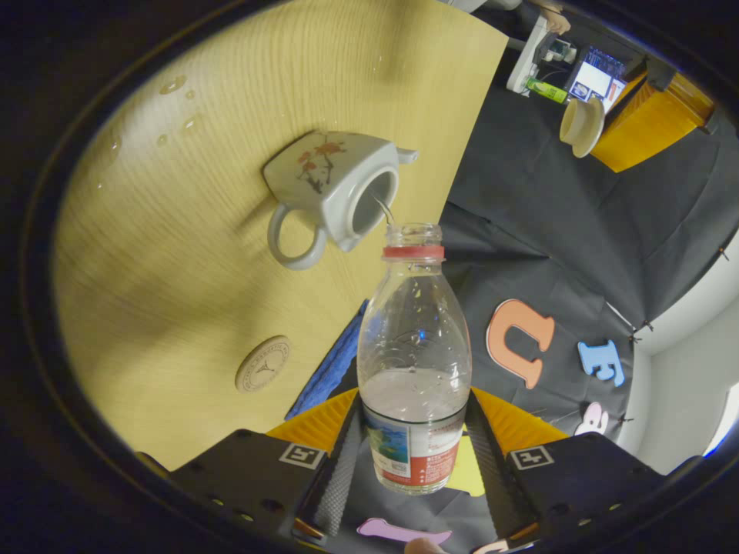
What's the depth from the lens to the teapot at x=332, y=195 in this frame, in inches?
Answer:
Looks like 6 inches.
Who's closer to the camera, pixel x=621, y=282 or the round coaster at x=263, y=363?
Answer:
The round coaster at x=263, y=363, it seems.
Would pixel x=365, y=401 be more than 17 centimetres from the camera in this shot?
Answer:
no
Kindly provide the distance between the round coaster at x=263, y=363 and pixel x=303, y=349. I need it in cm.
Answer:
About 13 centimetres, straight-line.
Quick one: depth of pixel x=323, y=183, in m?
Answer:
0.15 metres from the camera.
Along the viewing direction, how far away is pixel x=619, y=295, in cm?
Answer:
Somewhere near 81 centimetres.
